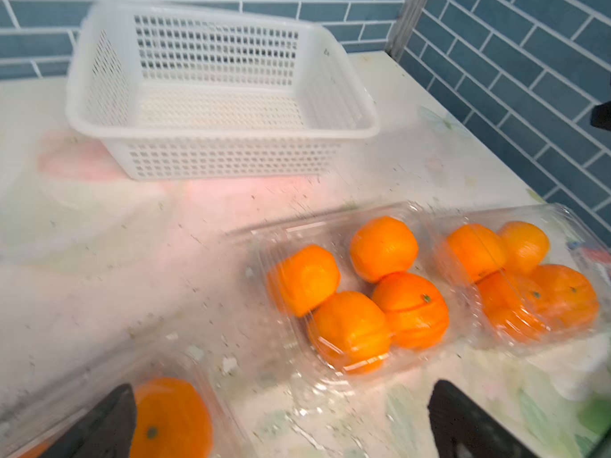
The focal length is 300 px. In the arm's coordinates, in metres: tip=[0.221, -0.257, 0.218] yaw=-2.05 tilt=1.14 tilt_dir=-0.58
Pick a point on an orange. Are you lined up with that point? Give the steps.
Orange: pixel (173, 420)
Spot straight below the gripper: (232, 434)
Error right in the picture ≈ -0.046 m
Error up in the picture ≈ 0.003 m
Picture right, in the arm's axes = (cos(yaw), sin(yaw)) = (cos(-2.05), sin(-2.05)) = (-0.461, -0.887)
Picture up, in the arm's axes = (-sin(yaw), cos(yaw)) = (0.887, -0.461)
Move = error right · picture right + error up · picture up = -0.046 · (-0.461, -0.887) + 0.003 · (0.887, -0.461) = (0.024, 0.039) m
Goal = tip + move = (0.221, -0.257) + (0.024, 0.039) = (0.245, -0.218) m
Length of the move = √(0.024² + 0.039²) = 0.046 m
Lined up (within 0.02 m)? 0.046 ≥ 0.02, so no
